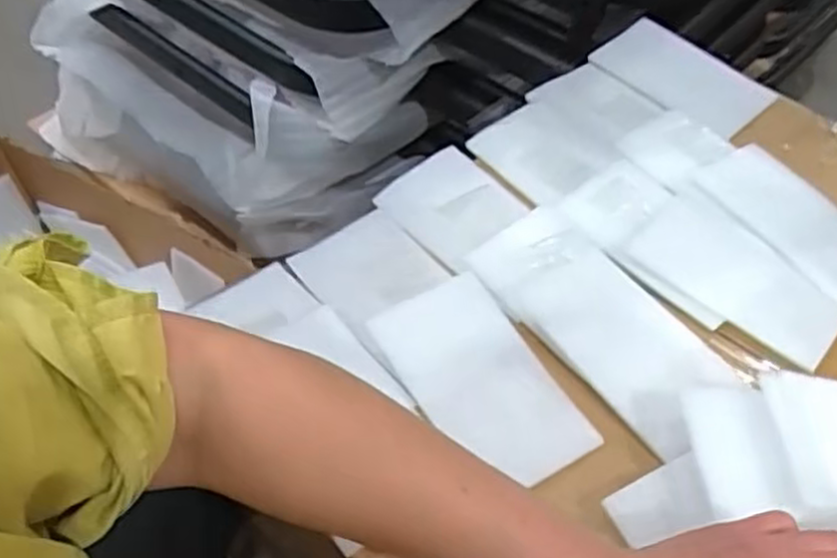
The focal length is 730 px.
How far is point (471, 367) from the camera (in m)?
0.430
